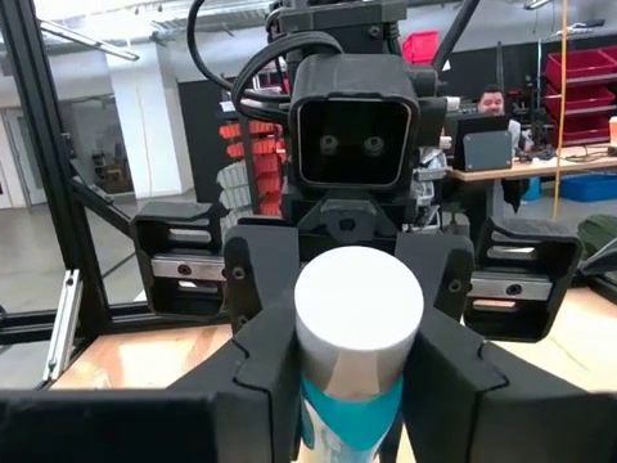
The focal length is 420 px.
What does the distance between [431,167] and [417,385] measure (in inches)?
83.57

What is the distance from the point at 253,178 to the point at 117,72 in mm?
3053

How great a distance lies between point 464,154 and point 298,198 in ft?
6.92

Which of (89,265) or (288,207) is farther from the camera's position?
(89,265)

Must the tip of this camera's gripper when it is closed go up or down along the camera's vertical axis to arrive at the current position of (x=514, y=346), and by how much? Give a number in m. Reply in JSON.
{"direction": "down", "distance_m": 0.112}

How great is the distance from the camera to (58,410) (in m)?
0.03

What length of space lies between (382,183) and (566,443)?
0.480 ft

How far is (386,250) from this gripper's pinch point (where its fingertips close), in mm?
69

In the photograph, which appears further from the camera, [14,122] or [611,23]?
[14,122]

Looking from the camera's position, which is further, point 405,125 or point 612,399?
point 405,125

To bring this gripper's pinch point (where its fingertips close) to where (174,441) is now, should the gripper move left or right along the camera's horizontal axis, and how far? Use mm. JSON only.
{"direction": "left", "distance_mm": 20}

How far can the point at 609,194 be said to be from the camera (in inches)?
131.10

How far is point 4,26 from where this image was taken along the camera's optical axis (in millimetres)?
520

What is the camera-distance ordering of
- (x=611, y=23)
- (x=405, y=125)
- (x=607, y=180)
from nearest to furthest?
(x=405, y=125)
(x=607, y=180)
(x=611, y=23)

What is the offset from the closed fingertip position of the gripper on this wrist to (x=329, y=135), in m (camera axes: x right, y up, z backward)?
(0.000, 0.058, -0.060)

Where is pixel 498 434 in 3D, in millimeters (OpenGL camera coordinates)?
(25, -26, -54)

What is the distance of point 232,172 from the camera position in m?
2.66

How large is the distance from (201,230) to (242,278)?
1.50 inches

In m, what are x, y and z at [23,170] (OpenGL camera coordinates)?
(-3.263, 0.699, -4.655)

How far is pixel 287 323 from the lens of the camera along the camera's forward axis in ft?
0.27

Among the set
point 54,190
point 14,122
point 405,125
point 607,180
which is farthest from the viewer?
point 14,122

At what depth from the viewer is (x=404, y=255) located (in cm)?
15.6

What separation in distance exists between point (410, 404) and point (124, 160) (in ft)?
17.35

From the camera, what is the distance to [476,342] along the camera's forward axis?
0.07 m

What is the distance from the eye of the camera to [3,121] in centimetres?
449.3

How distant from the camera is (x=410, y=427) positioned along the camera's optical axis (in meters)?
0.09

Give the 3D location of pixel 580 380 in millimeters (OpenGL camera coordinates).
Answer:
(267, -146, -408)
